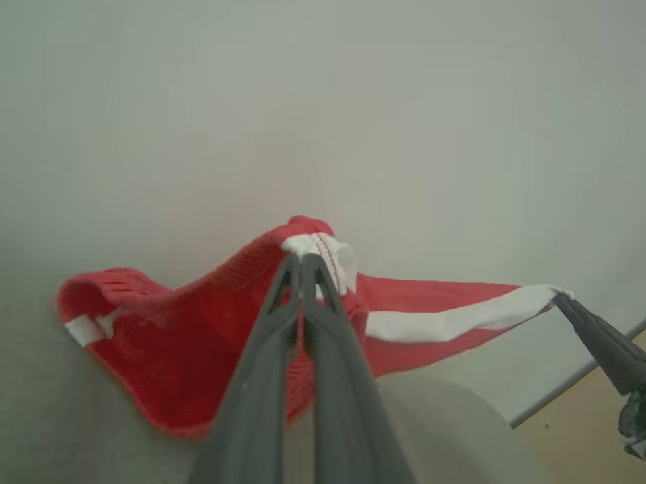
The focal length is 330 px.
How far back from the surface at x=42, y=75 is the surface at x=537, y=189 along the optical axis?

30.0 centimeters.

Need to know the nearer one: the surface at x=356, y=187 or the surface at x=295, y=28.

the surface at x=295, y=28

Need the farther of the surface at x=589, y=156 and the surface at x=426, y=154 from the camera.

The surface at x=589, y=156 is further.

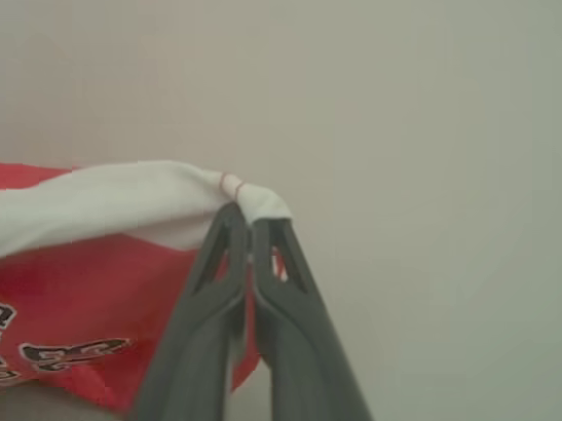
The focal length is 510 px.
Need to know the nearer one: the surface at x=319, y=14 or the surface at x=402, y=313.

the surface at x=319, y=14

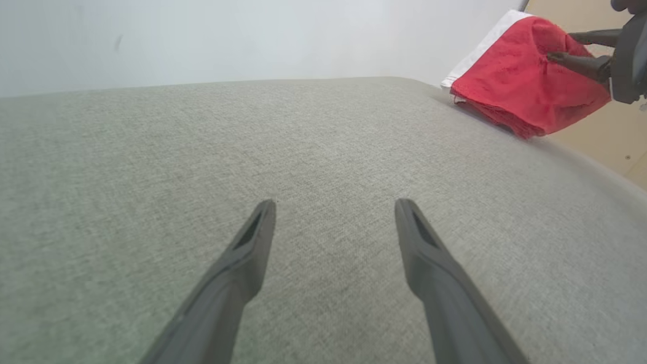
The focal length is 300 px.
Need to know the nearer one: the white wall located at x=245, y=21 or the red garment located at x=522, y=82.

the red garment

